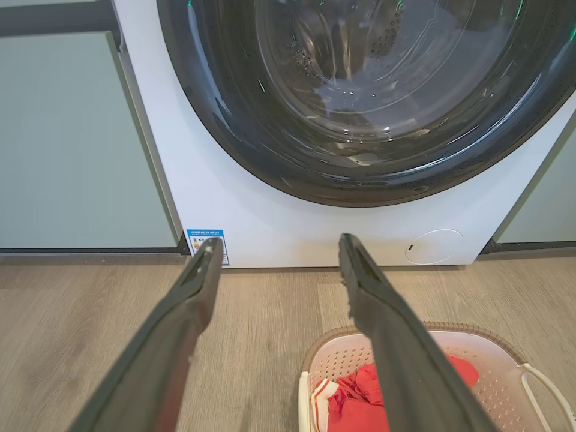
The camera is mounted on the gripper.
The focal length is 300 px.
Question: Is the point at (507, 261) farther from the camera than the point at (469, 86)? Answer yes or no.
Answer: Yes

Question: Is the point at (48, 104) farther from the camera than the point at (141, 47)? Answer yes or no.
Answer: Yes

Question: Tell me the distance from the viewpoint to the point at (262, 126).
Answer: 38.7 centimeters

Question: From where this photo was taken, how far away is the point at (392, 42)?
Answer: 35.3 centimeters

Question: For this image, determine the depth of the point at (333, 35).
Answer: 34.8 centimeters

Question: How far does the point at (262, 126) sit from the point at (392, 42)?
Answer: 19.1 centimeters

